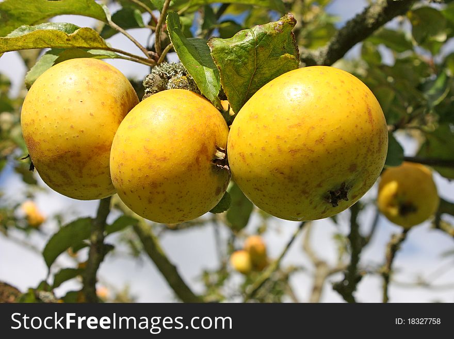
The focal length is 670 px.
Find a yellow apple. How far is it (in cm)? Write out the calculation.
Location: (308, 143)
Endpoints: (240, 187), (376, 100)
Span in pixels = sqrt((376 - 240)**2 + (187 - 100)**2) = 161 px
Actual span ~ 7.5 cm
Distance = focal length * actual span / span in pixels = 670 * 7.5 / 161 = 31.2 cm
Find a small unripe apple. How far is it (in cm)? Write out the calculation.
Location: (407, 194)
Endpoints: (405, 162), (409, 227)
Span in pixels = sqrt((409 - 405)**2 + (227 - 162)**2) = 65 px
Actual span ~ 6.3 cm
Distance = focal length * actual span / span in pixels = 670 * 6.3 / 65 = 64.9 cm
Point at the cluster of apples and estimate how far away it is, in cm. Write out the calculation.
Location: (199, 148)
Endpoints: (23, 133), (385, 151)
Span in pixels = sqrt((385 - 23)**2 + (151 - 133)**2) = 362 px
Actual span ~ 17.3 cm
Distance = focal length * actual span / span in pixels = 670 * 17.3 / 362 = 32.0 cm
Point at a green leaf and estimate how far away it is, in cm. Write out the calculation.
Location: (254, 58)
Endpoints: (221, 83), (295, 22)
Span in pixels = sqrt((295 - 221)**2 + (83 - 22)**2) = 96 px
Actual span ~ 4.8 cm
Distance = focal length * actual span / span in pixels = 670 * 4.8 / 96 = 33.5 cm
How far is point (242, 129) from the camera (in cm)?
31.7
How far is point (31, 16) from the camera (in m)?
0.394
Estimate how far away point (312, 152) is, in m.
0.301
